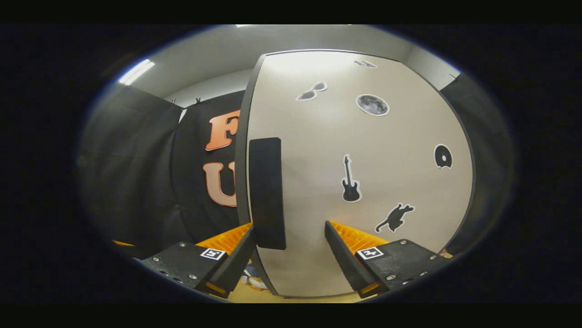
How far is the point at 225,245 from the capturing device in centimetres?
9.1

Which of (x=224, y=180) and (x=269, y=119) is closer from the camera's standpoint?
(x=269, y=119)

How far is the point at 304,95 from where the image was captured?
0.574ft

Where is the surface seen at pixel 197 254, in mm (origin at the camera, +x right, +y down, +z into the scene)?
(-62, 64, 63)

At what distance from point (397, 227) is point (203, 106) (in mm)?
1193

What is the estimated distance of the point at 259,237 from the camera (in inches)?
4.92

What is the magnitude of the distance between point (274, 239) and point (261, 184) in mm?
63

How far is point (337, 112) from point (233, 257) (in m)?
0.20

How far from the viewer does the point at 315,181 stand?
15.5 cm

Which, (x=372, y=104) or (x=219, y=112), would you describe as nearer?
(x=372, y=104)

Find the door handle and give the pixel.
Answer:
(267, 191)

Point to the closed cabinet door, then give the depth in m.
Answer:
(363,173), 0.148 m

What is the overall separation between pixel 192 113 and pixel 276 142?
1.07m

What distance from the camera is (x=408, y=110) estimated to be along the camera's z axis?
0.488ft

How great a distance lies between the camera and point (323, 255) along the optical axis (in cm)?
14.2

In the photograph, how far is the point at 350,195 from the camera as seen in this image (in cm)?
14.7

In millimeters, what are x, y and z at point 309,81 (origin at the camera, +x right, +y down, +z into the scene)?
(26, -146, 180)

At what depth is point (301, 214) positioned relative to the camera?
152 mm
